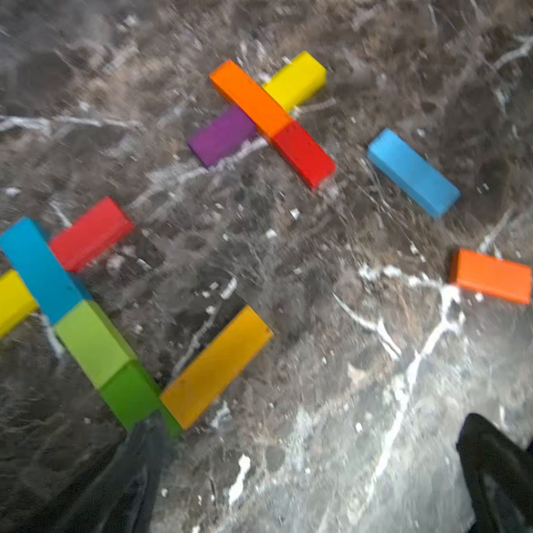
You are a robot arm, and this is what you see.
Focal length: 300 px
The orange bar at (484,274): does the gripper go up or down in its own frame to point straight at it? Down.
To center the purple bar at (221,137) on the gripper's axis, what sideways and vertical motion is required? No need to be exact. Left by 79 mm; up by 56 mm.
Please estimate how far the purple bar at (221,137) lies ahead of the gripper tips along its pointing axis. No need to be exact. Approx. 231 mm.
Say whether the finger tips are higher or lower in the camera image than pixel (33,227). Lower.
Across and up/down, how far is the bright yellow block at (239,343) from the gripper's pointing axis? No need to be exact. Left by 52 mm; down by 71 mm.
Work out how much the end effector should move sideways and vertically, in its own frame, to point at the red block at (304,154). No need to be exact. Left by 3 mm; up by 44 mm.
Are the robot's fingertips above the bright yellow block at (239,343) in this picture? No.
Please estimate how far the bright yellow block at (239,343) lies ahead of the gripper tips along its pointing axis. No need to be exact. Approx. 117 mm.
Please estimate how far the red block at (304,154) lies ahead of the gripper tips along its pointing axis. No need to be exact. Approx. 222 mm.
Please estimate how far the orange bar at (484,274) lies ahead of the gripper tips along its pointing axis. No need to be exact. Approx. 154 mm.
